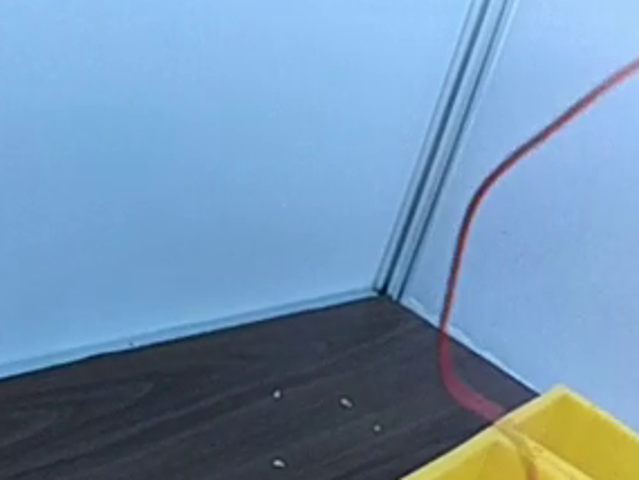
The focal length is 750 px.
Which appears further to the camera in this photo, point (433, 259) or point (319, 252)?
point (433, 259)

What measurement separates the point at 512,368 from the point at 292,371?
0.962ft

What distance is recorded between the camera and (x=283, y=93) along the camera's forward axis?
2.077ft

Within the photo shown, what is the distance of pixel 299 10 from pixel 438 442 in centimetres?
36.8

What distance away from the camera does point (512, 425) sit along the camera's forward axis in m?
0.47

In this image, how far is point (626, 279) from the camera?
709mm

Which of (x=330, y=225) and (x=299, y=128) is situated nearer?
(x=299, y=128)

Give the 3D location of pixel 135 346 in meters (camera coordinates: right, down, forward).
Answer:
(-0.146, 0.083, 0.583)

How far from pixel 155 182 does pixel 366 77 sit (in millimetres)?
239

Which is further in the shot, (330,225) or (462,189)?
(462,189)

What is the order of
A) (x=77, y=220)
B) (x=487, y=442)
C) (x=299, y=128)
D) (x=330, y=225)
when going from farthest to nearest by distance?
(x=330, y=225), (x=299, y=128), (x=77, y=220), (x=487, y=442)

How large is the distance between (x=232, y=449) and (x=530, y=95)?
0.49 m

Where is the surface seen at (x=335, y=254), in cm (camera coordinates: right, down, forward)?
(1.6, 1.5, 78.5)

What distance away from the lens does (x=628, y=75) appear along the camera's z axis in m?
0.70

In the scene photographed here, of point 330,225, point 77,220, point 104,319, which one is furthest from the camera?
point 330,225

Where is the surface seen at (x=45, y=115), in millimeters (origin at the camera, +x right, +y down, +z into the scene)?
(-179, -86, 475)

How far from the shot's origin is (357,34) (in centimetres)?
66.8

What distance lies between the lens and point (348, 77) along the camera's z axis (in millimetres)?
683

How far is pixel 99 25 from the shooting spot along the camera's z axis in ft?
1.57

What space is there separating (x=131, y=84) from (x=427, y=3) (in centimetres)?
33.5

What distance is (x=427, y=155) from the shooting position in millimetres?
826

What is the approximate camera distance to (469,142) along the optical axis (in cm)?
82.1

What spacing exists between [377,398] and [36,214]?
1.020 feet
